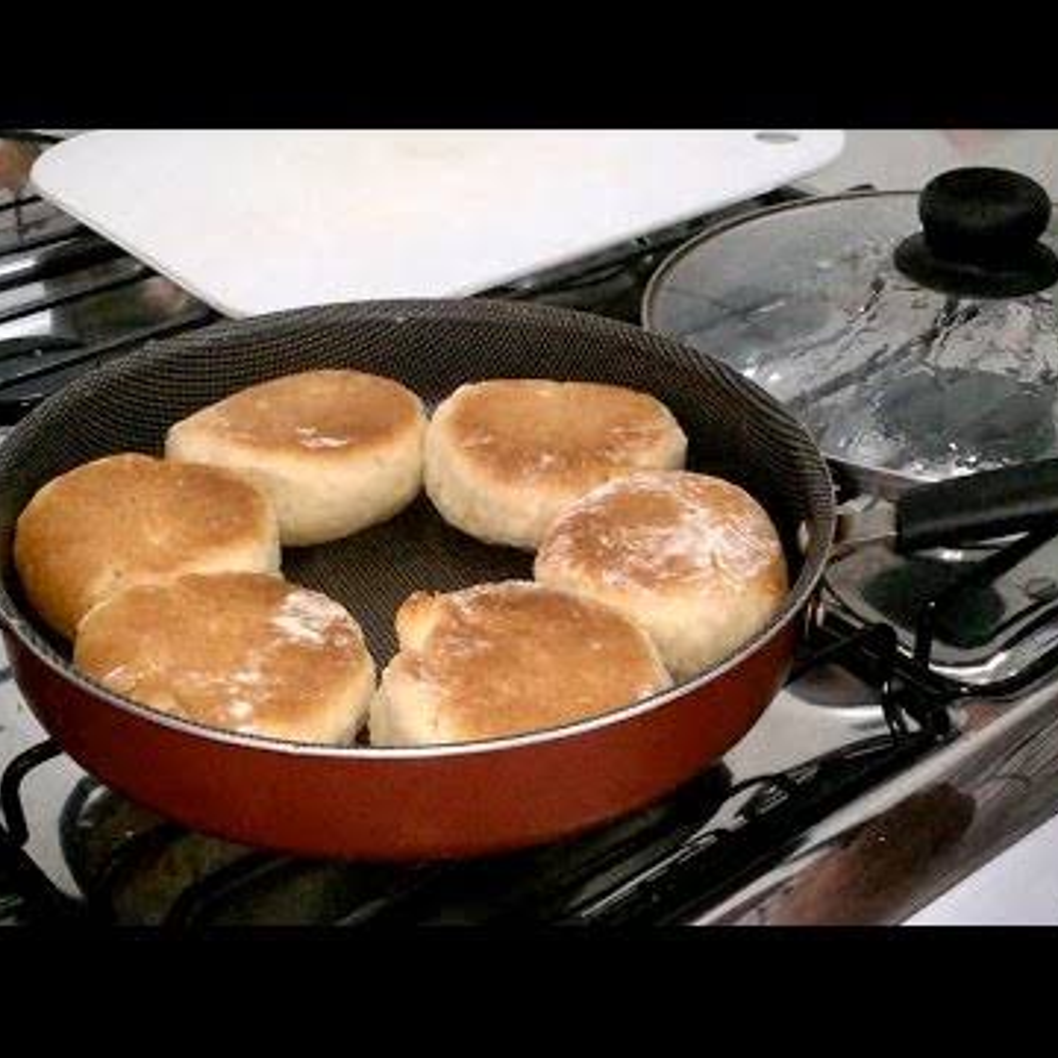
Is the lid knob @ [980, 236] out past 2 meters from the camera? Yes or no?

no

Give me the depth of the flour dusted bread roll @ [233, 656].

76.4 centimeters

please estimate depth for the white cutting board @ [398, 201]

104.8 centimeters

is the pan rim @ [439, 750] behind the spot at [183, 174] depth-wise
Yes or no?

no

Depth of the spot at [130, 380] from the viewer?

88.4 centimeters

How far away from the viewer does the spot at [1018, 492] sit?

79.3 centimeters

